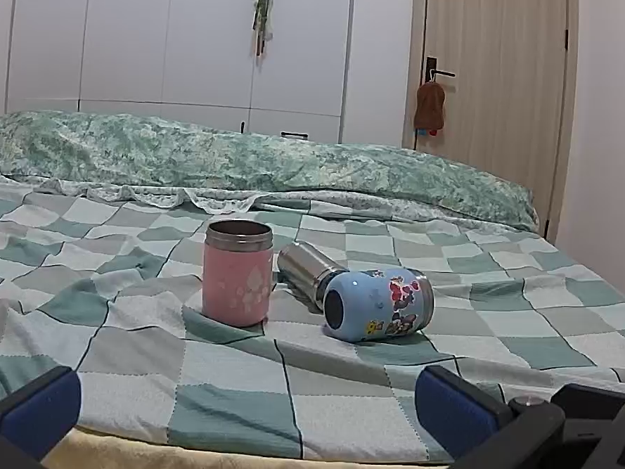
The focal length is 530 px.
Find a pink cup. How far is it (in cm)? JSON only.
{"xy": [237, 277], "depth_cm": 58.7}
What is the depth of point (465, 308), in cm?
70.4
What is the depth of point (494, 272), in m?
0.872
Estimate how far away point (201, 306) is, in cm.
62.8
